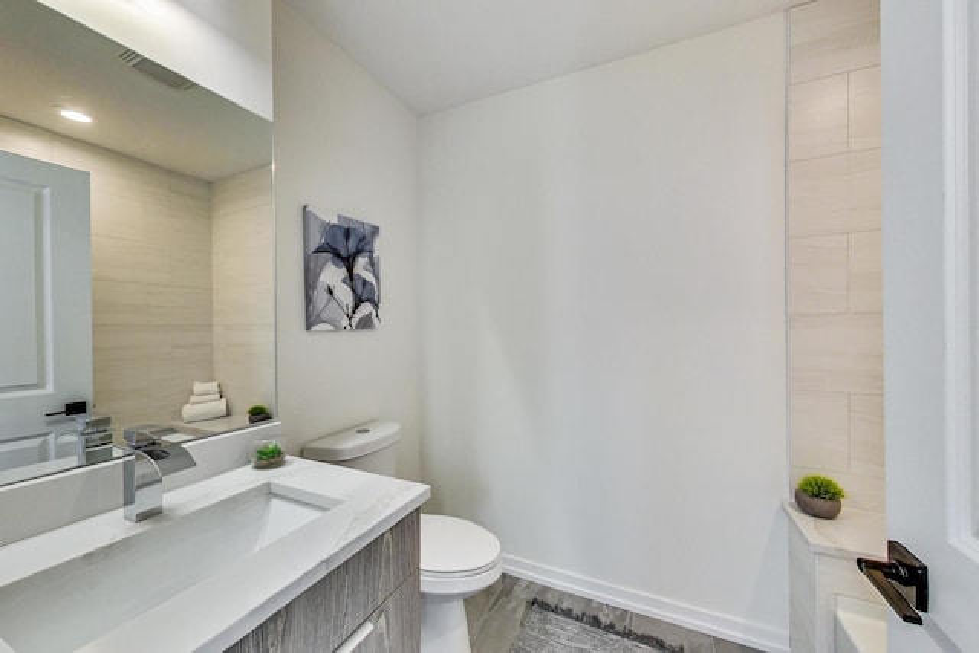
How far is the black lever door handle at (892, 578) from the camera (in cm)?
50.2
